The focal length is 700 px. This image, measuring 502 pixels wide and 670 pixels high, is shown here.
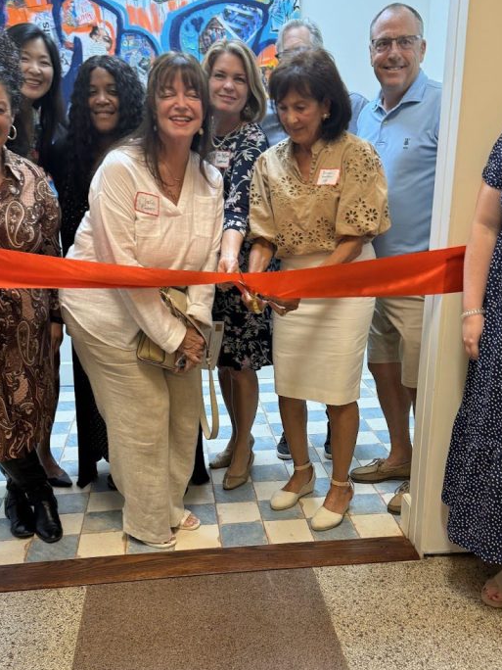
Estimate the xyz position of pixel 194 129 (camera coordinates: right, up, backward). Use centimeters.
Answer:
(-16, 58, -206)

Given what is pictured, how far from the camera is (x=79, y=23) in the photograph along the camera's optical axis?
13.3 feet

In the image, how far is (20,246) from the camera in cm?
208

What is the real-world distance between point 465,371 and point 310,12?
9.60 ft

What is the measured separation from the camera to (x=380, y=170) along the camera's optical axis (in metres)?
2.29

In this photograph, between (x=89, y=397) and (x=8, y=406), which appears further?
(x=89, y=397)

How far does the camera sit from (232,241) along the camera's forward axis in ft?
7.37

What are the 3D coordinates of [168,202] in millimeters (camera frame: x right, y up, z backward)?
(-240, 385, -2085)

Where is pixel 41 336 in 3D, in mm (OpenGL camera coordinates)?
(-669, -7, -2246)

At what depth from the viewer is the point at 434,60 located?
435 centimetres

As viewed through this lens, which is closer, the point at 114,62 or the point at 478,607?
the point at 478,607

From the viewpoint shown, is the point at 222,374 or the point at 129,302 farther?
the point at 222,374

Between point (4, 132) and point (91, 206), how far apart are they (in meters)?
0.30

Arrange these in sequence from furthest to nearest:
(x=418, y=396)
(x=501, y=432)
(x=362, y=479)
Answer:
1. (x=362, y=479)
2. (x=418, y=396)
3. (x=501, y=432)

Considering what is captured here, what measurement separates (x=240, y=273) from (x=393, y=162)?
82 centimetres

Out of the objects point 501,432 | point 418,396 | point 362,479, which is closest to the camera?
point 501,432

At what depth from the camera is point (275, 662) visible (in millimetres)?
1794

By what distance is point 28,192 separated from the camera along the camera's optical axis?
7.02 feet

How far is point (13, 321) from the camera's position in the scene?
2.11m

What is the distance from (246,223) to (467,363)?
2.76ft

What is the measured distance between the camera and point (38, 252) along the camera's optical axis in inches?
84.9

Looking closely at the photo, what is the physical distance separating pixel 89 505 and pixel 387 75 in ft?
6.37

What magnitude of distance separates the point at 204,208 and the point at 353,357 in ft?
2.34
